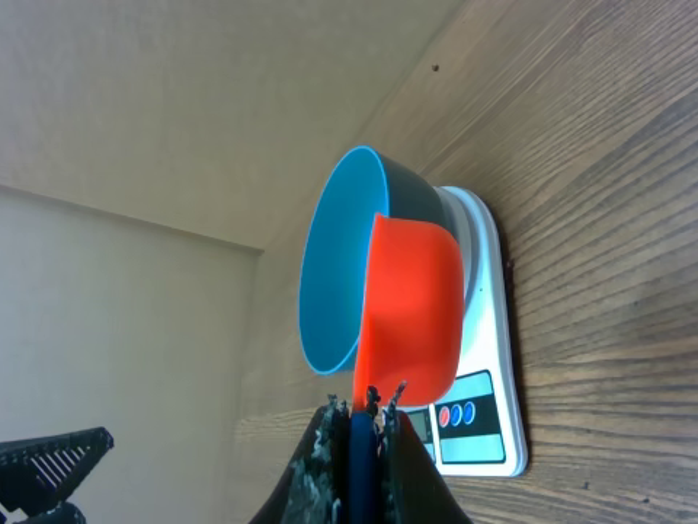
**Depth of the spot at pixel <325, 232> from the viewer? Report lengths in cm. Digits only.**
42.4

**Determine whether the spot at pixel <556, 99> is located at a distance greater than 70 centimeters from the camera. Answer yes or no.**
No.

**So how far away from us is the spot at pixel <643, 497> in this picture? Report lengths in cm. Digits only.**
21.2

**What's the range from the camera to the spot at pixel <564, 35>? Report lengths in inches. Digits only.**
12.6

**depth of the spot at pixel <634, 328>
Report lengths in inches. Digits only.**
9.1

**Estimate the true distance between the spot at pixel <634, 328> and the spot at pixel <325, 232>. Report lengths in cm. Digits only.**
26.1

